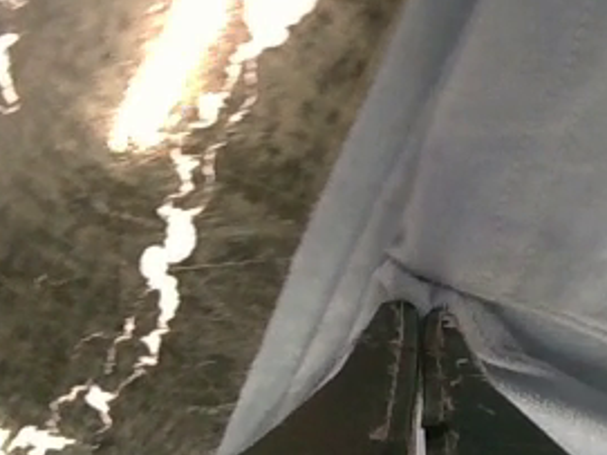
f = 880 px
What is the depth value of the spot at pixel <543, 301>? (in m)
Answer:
0.151 metres
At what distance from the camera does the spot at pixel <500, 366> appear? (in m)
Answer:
0.160 metres
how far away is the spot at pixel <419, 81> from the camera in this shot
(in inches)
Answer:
5.4 inches
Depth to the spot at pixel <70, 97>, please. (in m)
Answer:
0.152 metres
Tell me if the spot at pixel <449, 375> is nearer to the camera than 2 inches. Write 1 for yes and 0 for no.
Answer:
0
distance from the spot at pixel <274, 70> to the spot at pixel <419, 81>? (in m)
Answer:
0.024 metres
